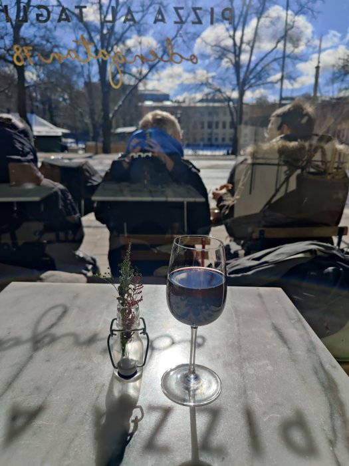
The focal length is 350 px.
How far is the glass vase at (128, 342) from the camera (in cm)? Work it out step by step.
Edges: (131, 308), (127, 380)
Physical size ≈ 16.7 cm
Apparent size = √((131 − 127)² + (380 − 308)²) = 72 px
Depth = focal length × physical size / apparent size = 350 × 16.7 / 72 = 81.2 cm
